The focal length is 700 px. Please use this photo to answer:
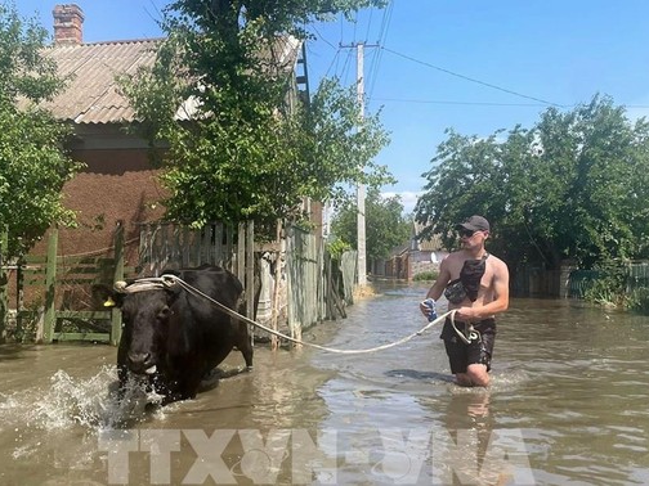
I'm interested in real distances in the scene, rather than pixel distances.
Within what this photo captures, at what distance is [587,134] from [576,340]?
20.1 m

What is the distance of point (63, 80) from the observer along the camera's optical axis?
40.1 feet

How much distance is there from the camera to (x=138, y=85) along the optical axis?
38.7 ft

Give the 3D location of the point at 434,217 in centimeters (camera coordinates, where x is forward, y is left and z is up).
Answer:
(3625, -571, 130)

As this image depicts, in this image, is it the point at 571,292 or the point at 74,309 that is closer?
the point at 74,309

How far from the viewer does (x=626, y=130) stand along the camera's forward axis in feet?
99.5

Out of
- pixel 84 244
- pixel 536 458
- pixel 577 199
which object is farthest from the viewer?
pixel 577 199

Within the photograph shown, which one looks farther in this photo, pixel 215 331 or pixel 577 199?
pixel 577 199

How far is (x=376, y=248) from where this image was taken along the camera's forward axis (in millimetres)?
65559

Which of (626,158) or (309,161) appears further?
(626,158)

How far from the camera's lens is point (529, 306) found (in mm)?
23892

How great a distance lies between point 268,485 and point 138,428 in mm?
1827

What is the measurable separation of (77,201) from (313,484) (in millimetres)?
11113

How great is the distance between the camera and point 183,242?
35.7 feet

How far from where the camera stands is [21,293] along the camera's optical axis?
37.3 ft

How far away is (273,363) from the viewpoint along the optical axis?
9532 millimetres

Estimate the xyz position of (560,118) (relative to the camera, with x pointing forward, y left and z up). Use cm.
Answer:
(3150, -1063, 559)

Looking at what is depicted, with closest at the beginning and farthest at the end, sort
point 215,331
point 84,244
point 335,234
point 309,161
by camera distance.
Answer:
1. point 215,331
2. point 309,161
3. point 84,244
4. point 335,234

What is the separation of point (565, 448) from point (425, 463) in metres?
1.21

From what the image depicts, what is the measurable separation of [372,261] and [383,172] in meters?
62.9

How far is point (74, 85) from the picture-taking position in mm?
16466

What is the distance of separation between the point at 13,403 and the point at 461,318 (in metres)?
4.50

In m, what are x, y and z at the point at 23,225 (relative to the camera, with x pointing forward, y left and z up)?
(10.16, 4.40, 0.25)
